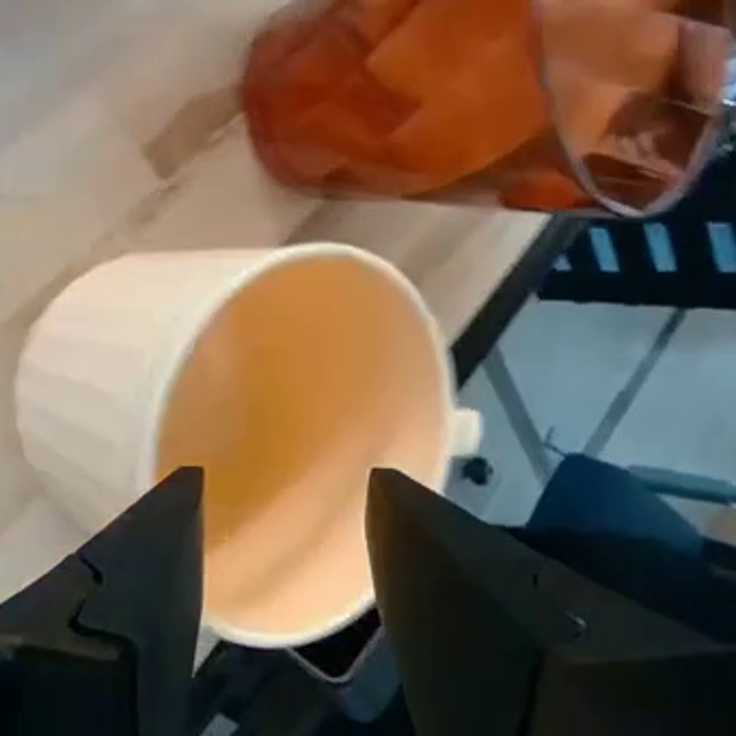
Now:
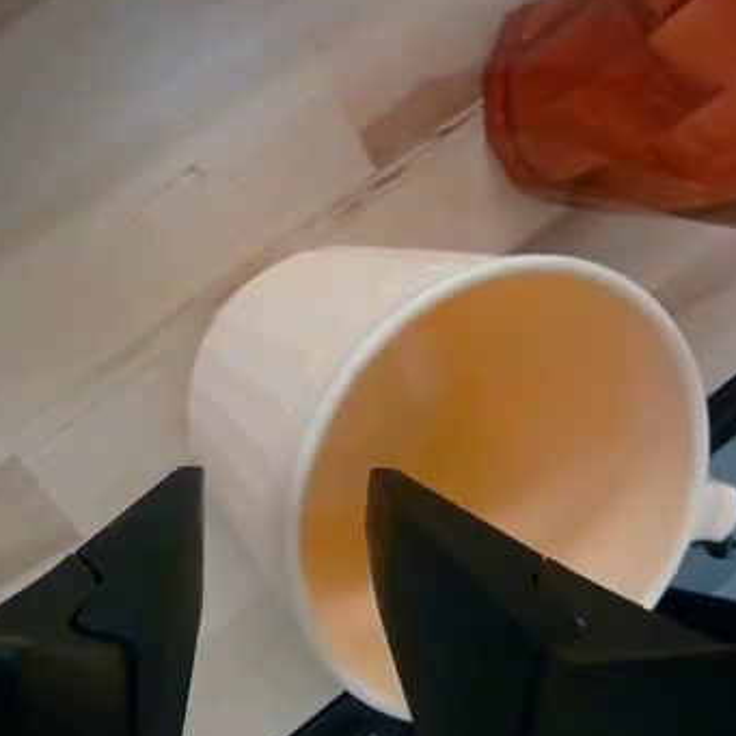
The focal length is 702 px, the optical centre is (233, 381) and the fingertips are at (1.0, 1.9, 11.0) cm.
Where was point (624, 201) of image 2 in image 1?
[367, 191]
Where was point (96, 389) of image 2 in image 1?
out of view
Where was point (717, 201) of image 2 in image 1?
[434, 186]
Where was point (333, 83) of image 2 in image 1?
[112, 107]
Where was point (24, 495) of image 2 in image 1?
out of view
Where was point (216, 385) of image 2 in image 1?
[47, 395]
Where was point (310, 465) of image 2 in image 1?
[152, 455]
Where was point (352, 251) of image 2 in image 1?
[151, 256]
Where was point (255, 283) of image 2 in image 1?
[64, 297]
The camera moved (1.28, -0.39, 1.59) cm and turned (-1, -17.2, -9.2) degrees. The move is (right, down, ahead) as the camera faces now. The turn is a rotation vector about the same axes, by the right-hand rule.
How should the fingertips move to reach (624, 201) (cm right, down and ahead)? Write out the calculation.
In image 1: (367, 191)
Lens distortion: small, but the point shifts too little to triangulate reliably
Estimated depth ≈ 17.9 cm
Right of the camera = (x − centre x) × depth / focal length = (624 − 233) × 17.9 / 702 = 10.0 cm
Down from the camera = (y − centre y) × depth / focal length = (201 − 381) × 17.9 / 702 = -4.6 cm
Offset = (right, down, depth) − fingertips = (10.0, -4.6, 17.9) − (1.0, 1.9, 11.0) = (9.0, -6.5, 6.9) cm
Would the fingertips close on that exact spot? no
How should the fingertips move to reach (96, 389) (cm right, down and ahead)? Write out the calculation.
In image 1: out of view, so can't triangulate
Estimated depth ≈ 19.1 cm
Right of the camera = (x − centre x) × depth / focal length = (96 − 233) × 19.1 / 702 = -3.7 cm
Down from the camera = (y − centre y) × depth / focal length = (389 − 381) × 19.1 / 702 = 0.2 cm
Offset = (right, down, depth) − fingertips = (-3.7, 0.2, 19.1) − (1.0, 1.9, 11.0) = (-4.7, -1.7, 8.1) cm
Would the fingertips close on that exact spot? no
